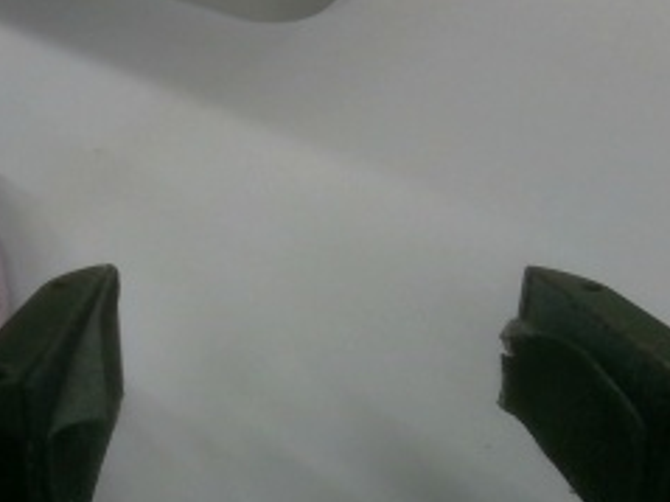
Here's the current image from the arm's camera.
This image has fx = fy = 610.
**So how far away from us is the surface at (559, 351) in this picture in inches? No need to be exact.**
4in

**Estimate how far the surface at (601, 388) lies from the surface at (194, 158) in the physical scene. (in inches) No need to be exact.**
5in

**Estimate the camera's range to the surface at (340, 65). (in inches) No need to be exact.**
9in

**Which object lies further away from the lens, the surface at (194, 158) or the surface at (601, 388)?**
The surface at (194, 158)

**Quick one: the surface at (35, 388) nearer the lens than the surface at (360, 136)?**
Yes

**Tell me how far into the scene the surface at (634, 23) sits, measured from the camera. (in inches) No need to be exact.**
9in

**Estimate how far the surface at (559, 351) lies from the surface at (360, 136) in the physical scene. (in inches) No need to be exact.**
5in

